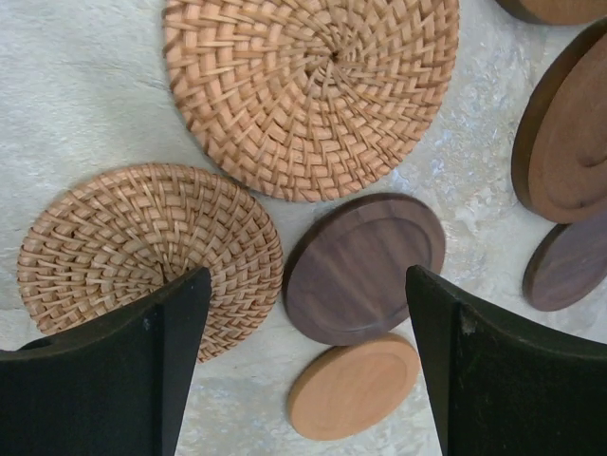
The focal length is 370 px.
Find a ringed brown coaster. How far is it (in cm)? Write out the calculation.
Pixel: (136, 227)
Edge pixels: (28, 235), (281, 278)
Size in the image = √((281 - 28)² + (278 - 235)²) = 257 px
Real size ≈ 9.2 cm
Distance = focal length × real size / size in the image = 370 × 9.2 / 257 = 13.2 cm
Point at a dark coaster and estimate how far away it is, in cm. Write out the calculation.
Pixel: (346, 268)
Edge pixels: (312, 338), (410, 197)
Size in the image = √((410 - 312)² + (338 - 197)²) = 172 px
Real size ≈ 8.7 cm
Distance = focal length × real size / size in the image = 370 × 8.7 / 172 = 18.7 cm
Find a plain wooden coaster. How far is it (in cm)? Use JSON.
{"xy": [560, 154], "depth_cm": 19.1}
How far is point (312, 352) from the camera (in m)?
0.21
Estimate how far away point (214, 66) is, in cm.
11.7
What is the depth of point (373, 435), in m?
0.28
